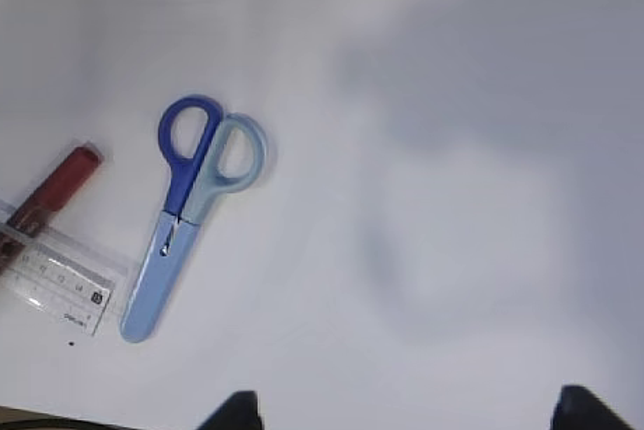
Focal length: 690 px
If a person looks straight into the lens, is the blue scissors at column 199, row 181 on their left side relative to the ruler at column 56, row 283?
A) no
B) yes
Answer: B
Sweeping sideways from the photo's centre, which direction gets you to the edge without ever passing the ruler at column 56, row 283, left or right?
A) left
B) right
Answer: B
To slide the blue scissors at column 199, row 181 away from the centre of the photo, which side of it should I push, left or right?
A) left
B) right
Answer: B
